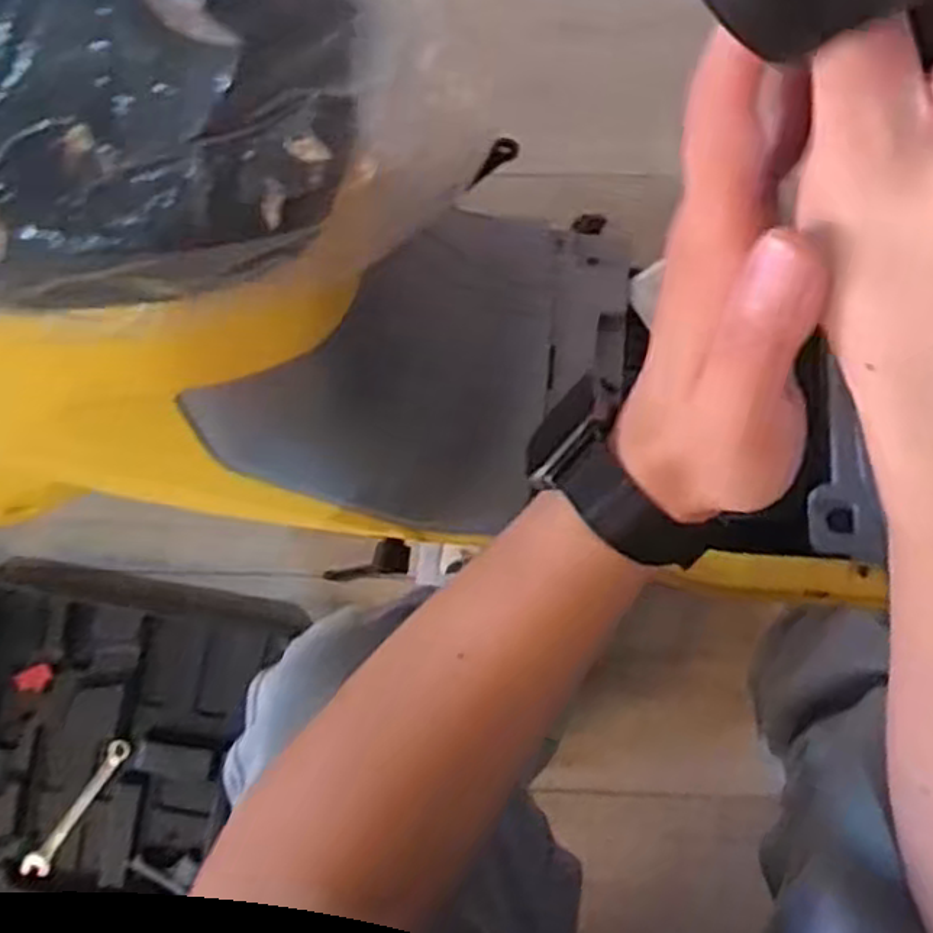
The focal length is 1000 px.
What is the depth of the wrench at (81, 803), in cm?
92.1
